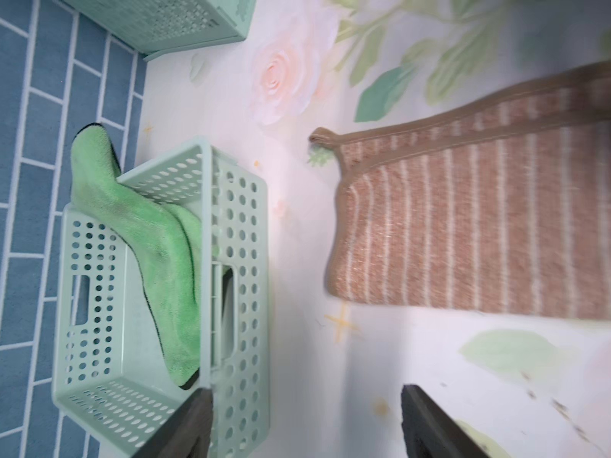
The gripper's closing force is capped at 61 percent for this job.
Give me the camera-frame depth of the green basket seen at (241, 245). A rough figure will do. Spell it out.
twenty-two centimetres
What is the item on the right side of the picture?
It is a brown cloth with pale stripes.
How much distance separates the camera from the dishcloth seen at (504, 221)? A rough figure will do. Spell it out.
sixteen centimetres
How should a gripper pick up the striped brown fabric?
Pinch a raised edge gently
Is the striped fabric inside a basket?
No, it is lying on the floral surface.
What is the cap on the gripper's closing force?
The closing force is capped at 61 percent.
